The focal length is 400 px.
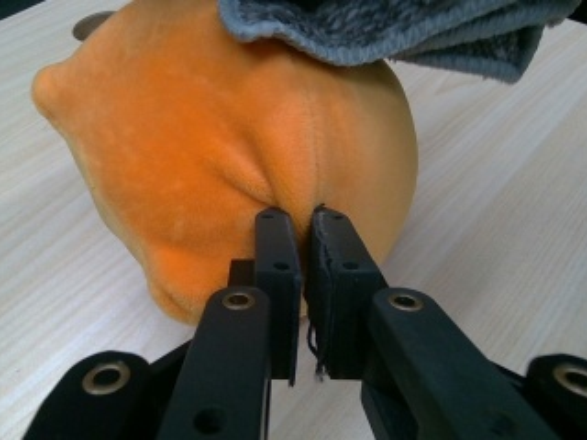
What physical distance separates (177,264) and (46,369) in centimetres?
12.2

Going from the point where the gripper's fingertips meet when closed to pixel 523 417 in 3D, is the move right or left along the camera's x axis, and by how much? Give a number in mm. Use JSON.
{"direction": "right", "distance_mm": 26}

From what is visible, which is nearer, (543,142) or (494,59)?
(494,59)

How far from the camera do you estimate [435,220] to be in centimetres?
21.6

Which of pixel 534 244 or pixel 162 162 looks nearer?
pixel 162 162

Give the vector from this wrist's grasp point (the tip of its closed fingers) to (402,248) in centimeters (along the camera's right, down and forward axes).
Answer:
(5.3, 0.8, 9.3)

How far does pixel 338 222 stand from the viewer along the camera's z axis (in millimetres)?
93

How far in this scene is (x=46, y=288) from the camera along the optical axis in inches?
7.45

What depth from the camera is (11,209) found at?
8.53 inches

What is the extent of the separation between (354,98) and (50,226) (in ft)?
0.615

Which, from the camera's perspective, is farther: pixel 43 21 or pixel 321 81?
pixel 43 21

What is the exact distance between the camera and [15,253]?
0.200 m

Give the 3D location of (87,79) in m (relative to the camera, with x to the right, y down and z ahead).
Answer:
(-0.057, -0.039, 0.104)

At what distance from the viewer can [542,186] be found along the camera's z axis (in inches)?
9.07

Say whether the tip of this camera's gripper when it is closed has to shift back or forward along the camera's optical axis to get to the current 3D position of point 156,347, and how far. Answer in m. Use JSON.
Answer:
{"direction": "forward", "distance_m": 0.062}

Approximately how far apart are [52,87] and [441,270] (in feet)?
0.589

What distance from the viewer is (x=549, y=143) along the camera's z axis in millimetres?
250

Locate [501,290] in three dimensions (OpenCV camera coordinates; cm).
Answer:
(9.7, 3.3, 19.4)

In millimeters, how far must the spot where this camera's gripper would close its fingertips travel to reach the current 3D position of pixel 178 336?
96

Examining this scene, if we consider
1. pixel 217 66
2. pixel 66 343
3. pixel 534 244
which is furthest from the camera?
pixel 534 244

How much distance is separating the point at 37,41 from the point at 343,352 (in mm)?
371

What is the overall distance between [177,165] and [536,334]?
6.76 inches

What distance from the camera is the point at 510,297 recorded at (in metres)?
0.192

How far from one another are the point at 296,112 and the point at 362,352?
55 mm

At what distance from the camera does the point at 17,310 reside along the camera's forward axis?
183mm

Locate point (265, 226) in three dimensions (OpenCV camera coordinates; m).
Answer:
(-0.007, 0.001, 0.090)

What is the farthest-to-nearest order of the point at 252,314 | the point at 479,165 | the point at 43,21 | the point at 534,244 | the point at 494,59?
the point at 43,21 → the point at 479,165 → the point at 534,244 → the point at 494,59 → the point at 252,314
